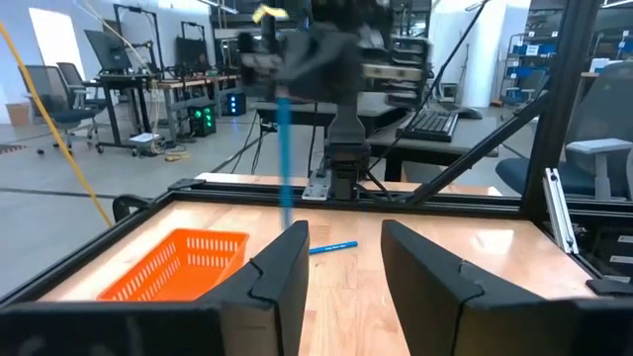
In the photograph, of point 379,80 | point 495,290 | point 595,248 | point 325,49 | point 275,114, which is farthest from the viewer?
point 275,114

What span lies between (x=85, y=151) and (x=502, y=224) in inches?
191.94

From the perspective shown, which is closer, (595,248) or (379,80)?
(379,80)

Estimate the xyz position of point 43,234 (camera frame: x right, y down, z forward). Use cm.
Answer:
(-189.9, 37.3, 217.6)

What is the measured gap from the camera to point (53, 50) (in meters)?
4.399

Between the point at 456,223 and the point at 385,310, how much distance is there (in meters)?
0.281

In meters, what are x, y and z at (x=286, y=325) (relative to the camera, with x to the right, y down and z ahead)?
(-0.007, 0.030, 0.066)

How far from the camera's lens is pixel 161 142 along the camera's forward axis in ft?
13.941

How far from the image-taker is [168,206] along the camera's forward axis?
0.657 meters

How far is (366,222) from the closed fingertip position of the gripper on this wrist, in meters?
0.498

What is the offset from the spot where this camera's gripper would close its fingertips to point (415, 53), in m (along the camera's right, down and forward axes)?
(0.073, -0.128, 0.163)

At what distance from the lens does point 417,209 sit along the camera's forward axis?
62.3 cm

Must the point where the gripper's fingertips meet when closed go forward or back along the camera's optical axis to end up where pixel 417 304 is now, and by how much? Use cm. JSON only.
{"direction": "back", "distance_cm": 3.2}

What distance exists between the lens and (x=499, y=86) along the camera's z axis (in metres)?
5.049

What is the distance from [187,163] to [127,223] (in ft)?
10.609

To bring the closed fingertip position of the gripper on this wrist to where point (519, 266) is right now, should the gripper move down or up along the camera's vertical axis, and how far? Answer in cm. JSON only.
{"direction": "down", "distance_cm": 10.7}

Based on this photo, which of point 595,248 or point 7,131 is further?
point 7,131

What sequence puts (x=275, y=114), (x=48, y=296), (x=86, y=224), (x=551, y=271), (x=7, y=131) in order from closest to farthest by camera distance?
(x=48, y=296) → (x=551, y=271) → (x=275, y=114) → (x=86, y=224) → (x=7, y=131)

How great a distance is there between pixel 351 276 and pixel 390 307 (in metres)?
0.073

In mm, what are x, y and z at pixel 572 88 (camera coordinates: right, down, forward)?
(413, -150, 516)

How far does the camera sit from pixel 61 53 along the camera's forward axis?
4.453 meters

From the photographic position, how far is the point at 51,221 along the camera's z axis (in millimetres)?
2362

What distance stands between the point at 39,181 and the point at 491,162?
409.9 centimetres

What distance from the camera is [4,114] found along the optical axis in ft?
15.134

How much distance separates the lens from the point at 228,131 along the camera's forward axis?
202.55 inches

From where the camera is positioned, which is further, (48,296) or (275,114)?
(275,114)

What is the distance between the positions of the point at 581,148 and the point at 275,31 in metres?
1.549
